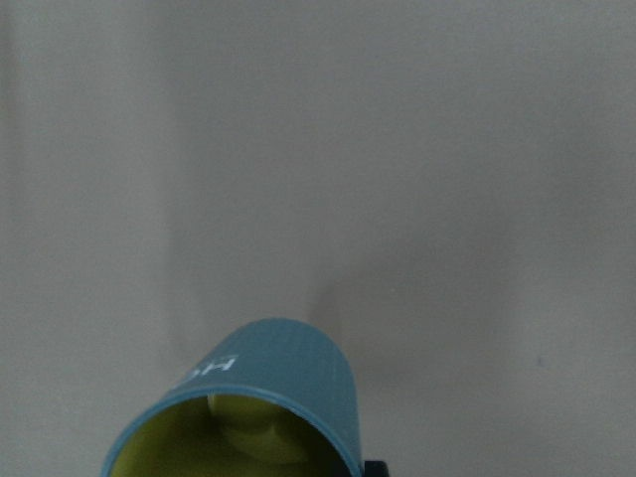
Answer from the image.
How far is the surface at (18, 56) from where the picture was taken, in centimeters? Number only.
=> 30.1
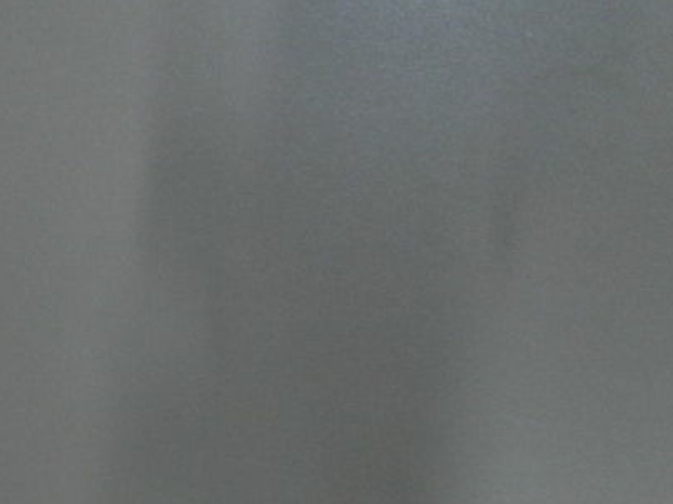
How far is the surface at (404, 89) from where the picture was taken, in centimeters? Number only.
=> 28.1
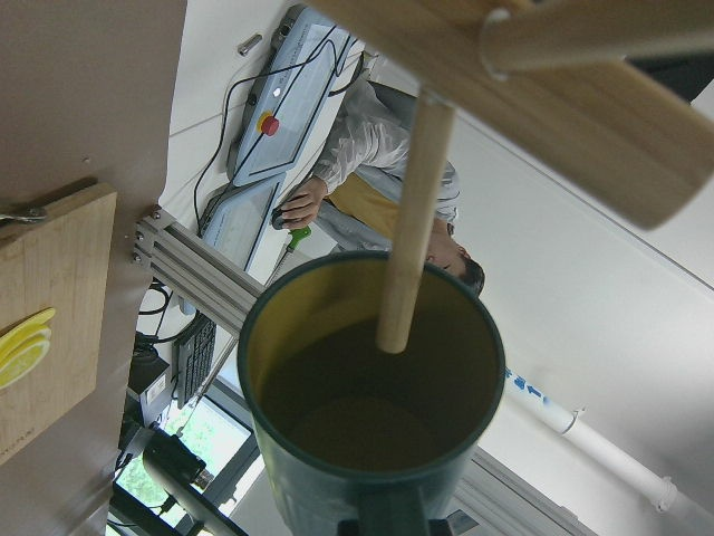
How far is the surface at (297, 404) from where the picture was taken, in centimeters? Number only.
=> 21.0
